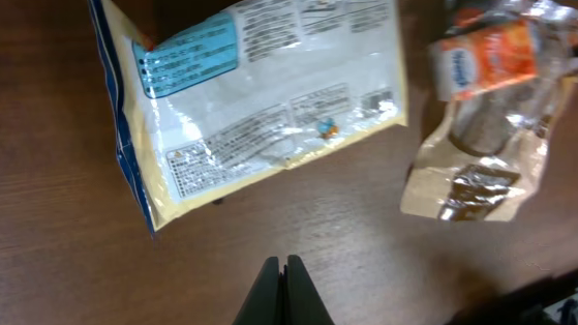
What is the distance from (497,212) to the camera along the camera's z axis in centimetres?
36.6

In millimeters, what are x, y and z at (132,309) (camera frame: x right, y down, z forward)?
(-117, 110, 251)

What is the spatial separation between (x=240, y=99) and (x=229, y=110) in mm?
10

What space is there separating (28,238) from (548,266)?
0.610 metres

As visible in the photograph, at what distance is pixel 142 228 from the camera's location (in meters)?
0.238

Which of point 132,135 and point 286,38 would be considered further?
point 286,38

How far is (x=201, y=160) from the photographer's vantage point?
19.4 cm

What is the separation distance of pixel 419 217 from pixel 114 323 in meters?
0.289

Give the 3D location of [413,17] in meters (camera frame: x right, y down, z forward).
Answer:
(0.106, -0.124, 0.283)

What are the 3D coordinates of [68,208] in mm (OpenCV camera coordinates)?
(-143, 30, 215)

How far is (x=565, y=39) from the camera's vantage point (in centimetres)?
31.9

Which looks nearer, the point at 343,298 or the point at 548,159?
the point at 343,298

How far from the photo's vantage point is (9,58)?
0.603ft

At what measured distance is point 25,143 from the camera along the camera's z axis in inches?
7.75

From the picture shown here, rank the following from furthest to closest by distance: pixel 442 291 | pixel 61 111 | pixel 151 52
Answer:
pixel 442 291 > pixel 61 111 > pixel 151 52

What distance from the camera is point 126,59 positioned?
0.156 m

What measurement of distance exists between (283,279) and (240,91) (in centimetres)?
14.3

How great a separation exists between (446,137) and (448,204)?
70mm

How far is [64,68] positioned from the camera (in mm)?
195

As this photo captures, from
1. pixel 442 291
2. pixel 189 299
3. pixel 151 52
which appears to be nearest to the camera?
pixel 151 52

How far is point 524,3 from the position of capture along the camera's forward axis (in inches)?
12.16

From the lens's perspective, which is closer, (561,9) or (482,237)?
(561,9)

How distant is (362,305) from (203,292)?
171 millimetres
